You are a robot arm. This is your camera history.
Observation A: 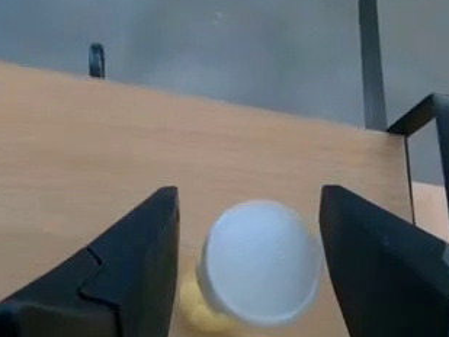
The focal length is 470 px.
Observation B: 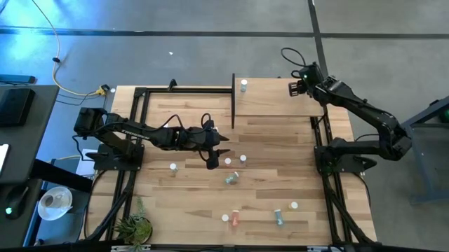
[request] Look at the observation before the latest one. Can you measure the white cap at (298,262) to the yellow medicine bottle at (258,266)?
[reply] 0.009 meters
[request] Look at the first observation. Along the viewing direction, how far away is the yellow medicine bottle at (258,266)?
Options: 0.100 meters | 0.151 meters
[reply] 0.100 meters
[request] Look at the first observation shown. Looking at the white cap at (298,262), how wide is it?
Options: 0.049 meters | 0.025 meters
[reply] 0.025 meters
